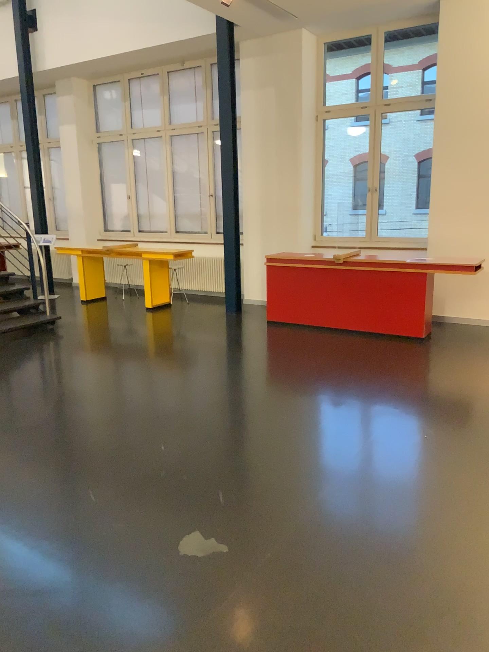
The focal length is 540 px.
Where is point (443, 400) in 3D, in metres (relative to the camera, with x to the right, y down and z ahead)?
(1.55, 0.63, 4.20)

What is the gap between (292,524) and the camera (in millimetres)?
2666

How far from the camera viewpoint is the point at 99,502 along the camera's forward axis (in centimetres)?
289

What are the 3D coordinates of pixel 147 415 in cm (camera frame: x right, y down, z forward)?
(-72, 73, 409)

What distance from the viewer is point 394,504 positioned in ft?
9.21

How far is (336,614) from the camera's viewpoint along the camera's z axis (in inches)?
81.8

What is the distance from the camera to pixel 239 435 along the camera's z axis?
3.72 meters

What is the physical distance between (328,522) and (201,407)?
69.0 inches

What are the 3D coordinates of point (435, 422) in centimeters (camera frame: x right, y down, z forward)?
(135, 73, 380)

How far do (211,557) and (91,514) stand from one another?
73cm

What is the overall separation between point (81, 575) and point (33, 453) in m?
1.35

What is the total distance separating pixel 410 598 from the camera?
216 centimetres

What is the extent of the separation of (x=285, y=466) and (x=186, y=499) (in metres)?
0.67

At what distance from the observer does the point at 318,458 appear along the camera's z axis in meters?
3.35

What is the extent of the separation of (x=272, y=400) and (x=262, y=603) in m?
2.29

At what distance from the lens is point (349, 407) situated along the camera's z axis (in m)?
4.15

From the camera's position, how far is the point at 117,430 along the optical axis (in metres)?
3.81
